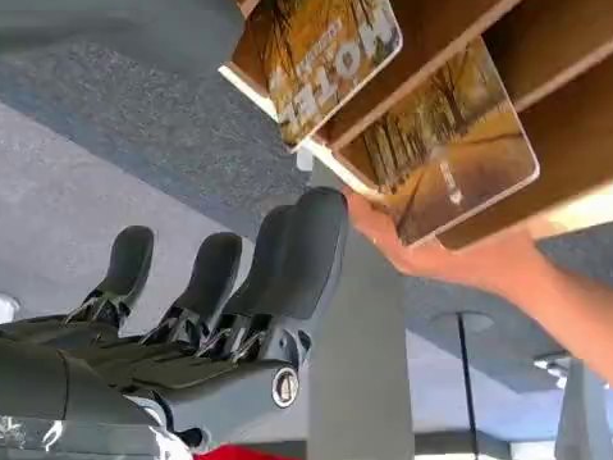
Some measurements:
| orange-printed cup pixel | Not visible. |
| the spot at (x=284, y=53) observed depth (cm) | 18.5 |
